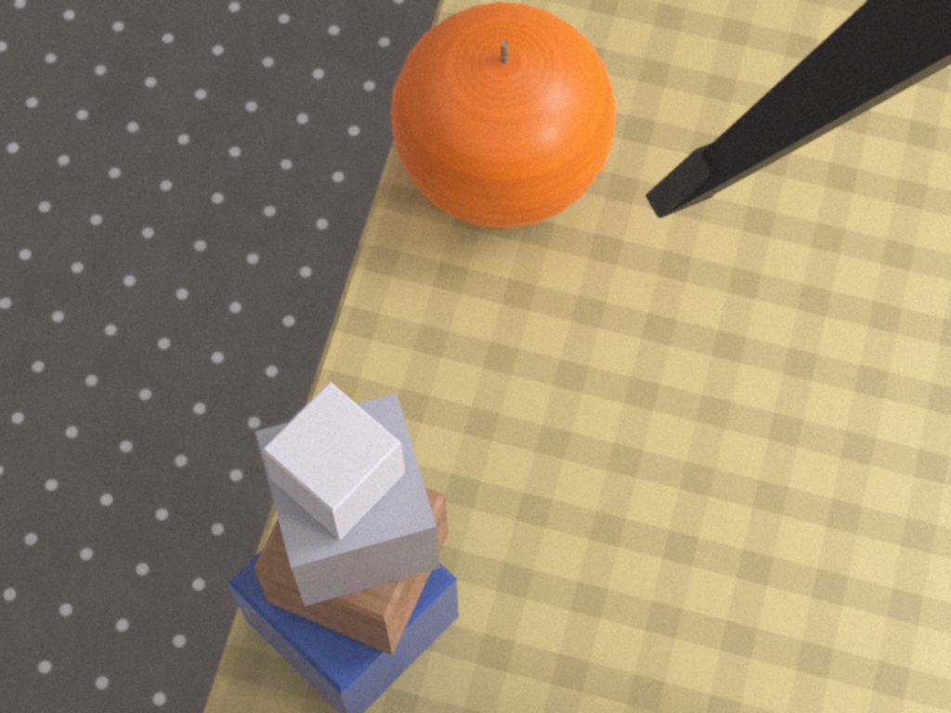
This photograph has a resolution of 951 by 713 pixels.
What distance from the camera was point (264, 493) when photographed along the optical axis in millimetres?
1457

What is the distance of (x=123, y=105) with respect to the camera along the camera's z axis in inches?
62.77

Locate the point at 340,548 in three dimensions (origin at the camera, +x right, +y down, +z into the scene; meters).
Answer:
(-0.035, 0.049, 0.465)

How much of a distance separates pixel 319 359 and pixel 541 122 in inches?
36.71

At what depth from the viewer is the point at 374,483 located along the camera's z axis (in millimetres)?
455

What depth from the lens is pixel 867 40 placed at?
12.59 inches

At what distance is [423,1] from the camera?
1.634 m

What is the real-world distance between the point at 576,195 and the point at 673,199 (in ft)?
0.773

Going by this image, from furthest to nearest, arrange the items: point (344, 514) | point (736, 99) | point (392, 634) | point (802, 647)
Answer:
point (736, 99), point (802, 647), point (392, 634), point (344, 514)

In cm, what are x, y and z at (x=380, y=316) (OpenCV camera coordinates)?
(-3.3, -1.4, 62.9)

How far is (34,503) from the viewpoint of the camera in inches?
57.26

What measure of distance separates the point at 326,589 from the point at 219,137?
1.135 metres

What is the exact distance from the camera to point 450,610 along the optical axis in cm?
57.0

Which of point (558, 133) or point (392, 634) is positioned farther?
point (558, 133)

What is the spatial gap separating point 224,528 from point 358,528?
3.275ft

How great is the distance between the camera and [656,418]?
61.4 centimetres

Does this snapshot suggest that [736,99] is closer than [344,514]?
No

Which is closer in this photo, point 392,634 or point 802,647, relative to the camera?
point 392,634

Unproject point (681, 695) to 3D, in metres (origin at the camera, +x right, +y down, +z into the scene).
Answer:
(0.065, 0.108, 0.578)

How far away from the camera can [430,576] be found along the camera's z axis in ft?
1.781

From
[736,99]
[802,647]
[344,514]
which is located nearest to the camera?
[344,514]

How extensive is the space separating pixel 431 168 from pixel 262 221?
0.969 m

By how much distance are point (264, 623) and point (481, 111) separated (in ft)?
0.576
